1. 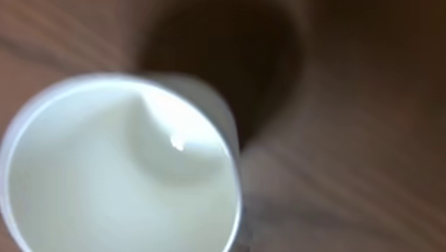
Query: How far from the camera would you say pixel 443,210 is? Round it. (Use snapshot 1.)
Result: ~0.21 m.
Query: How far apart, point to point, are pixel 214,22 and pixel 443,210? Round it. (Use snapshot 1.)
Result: ~0.14 m.
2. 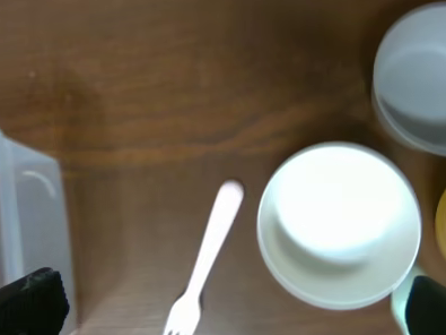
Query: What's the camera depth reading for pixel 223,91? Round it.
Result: ~0.34 m.
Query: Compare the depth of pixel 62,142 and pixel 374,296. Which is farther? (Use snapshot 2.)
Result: Pixel 62,142.
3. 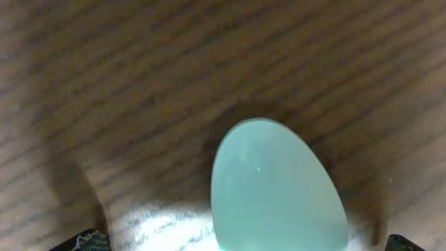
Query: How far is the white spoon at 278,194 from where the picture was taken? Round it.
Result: ~0.09 m.
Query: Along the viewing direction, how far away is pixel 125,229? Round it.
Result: ~0.10 m.
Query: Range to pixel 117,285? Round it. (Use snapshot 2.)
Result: ~0.33 m.
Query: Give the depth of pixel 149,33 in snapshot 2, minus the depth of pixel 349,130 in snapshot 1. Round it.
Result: 0.14 m.
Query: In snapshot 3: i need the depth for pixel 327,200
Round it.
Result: ~0.09 m.
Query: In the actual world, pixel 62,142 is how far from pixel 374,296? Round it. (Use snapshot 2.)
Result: ~0.30 m.
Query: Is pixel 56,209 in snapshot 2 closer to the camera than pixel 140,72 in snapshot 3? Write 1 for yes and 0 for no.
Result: 0
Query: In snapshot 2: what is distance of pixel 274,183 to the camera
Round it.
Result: ~0.28 m.
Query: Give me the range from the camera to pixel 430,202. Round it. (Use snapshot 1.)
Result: ~0.21 m.
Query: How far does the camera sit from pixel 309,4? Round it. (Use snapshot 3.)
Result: ~0.08 m.
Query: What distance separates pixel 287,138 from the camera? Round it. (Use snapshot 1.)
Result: ~0.22 m.
